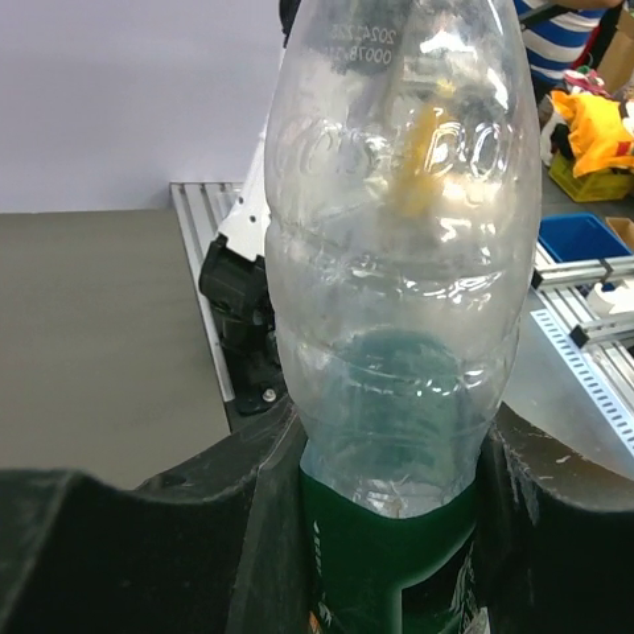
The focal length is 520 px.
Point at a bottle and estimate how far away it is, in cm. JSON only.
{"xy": [404, 168], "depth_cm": 7.5}
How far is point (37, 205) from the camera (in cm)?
68.9
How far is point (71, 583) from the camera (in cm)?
3.5
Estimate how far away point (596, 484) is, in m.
0.071
